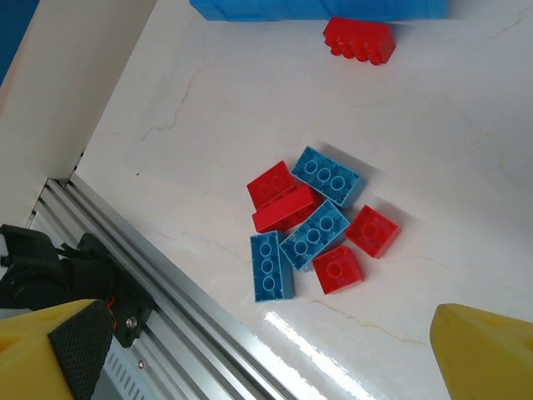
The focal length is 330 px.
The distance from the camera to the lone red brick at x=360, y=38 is 301 millimeters.
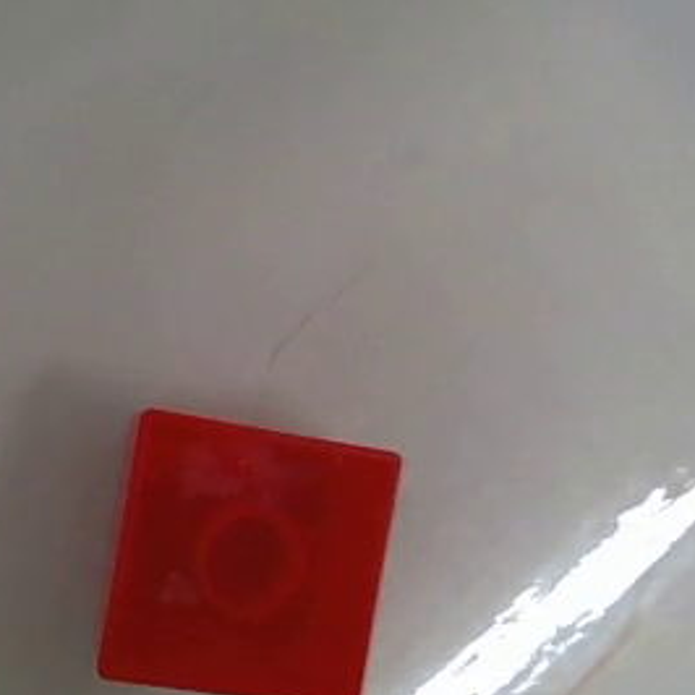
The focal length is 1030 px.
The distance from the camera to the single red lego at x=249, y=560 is 122 millimeters.
